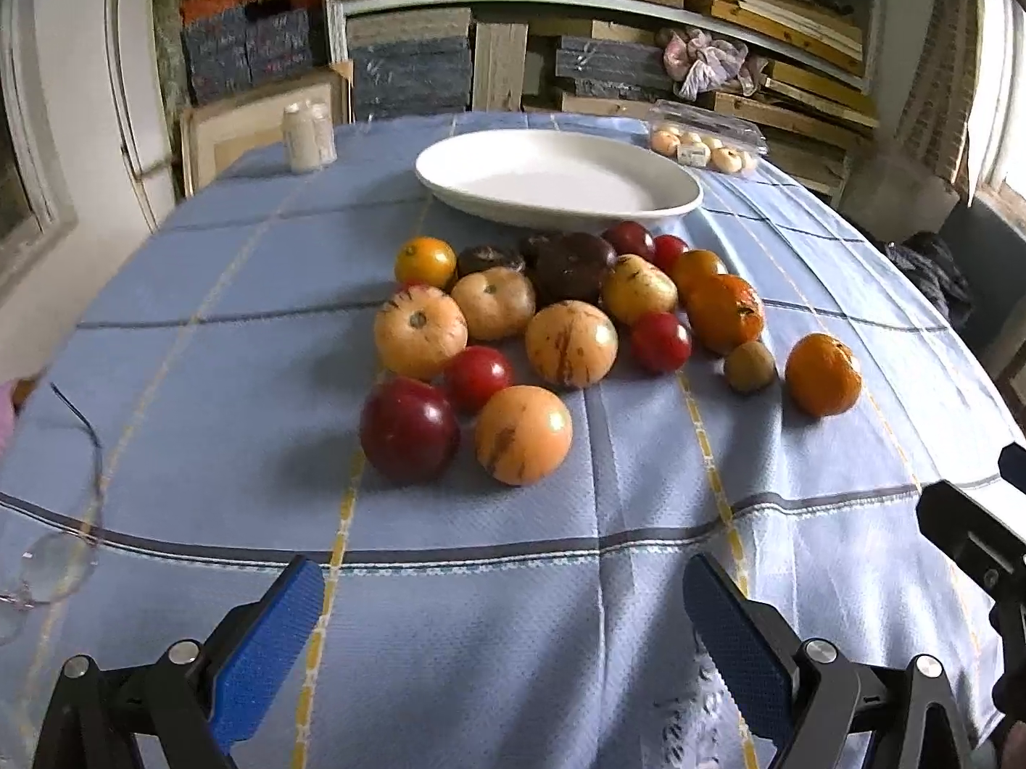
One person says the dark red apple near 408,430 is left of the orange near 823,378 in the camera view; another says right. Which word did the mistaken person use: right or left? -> Right
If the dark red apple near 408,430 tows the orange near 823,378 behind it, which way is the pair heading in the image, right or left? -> Left
